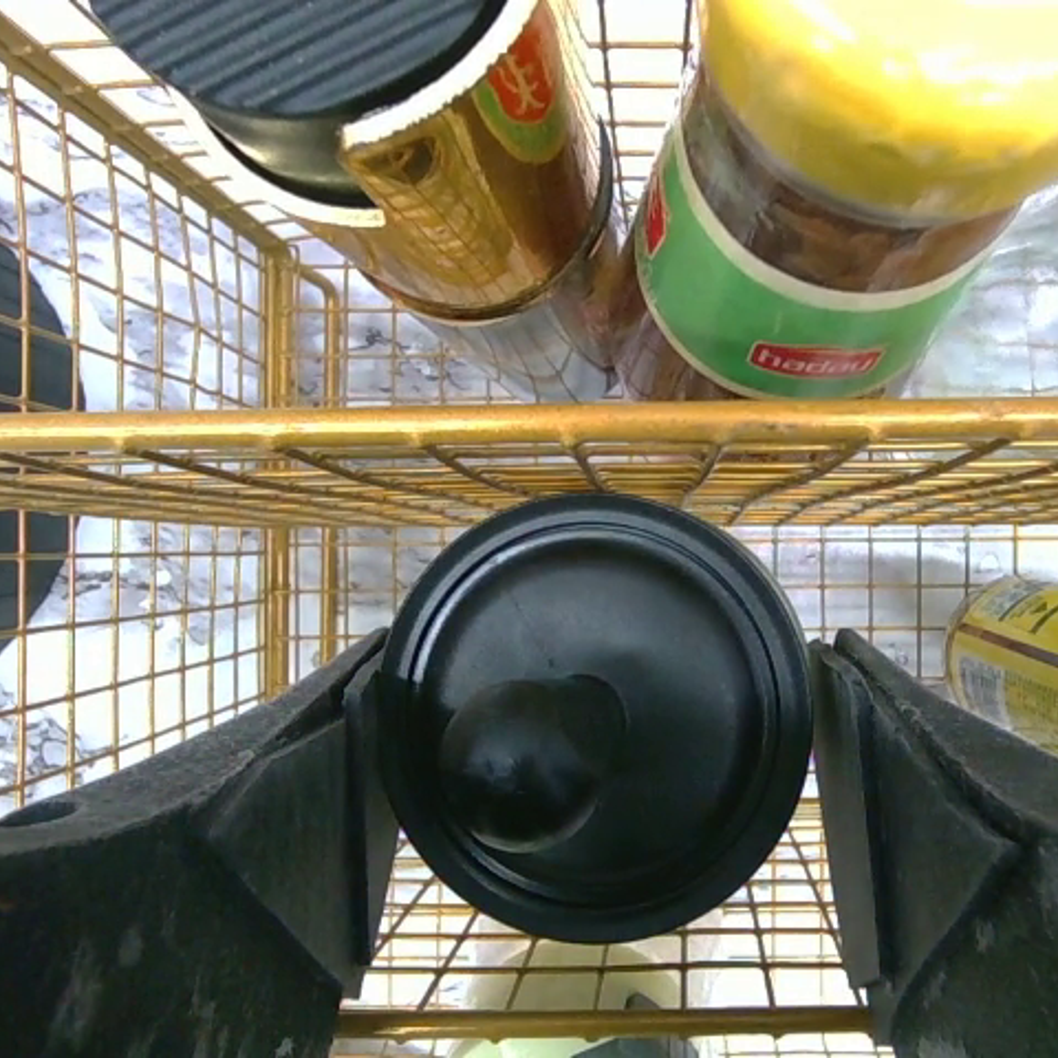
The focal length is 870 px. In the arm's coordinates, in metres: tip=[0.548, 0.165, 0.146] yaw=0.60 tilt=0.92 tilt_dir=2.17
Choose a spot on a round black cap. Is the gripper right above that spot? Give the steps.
Round black cap: pixel (596, 688)
Where the gripper would land: (621, 648)
Error right in the image ≈ -0.002 m
Error up in the image ≈ -0.002 m
Image right, in the arm's axes = (cos(yaw), sin(yaw)) = (cos(0.60), sin(0.60)) = (0.825, 0.565)
Image up, in the arm's axes = (-sin(yaw), cos(yaw)) = (-0.565, 0.825)
Move = error right · image right + error up · image up = -0.002 · (0.825, 0.565) + (-0.002) · (-0.565, 0.825) = (-0.001, -0.003) m
Goal = tip + move = (0.548, 0.165) + (-0.001, -0.003) = (0.547, 0.162) m
Distance to move = √((-0.001)² + (-0.003)²) = 0.003 m
Lined up (within 0.02 m)? 0.003 < 0.02, so yes
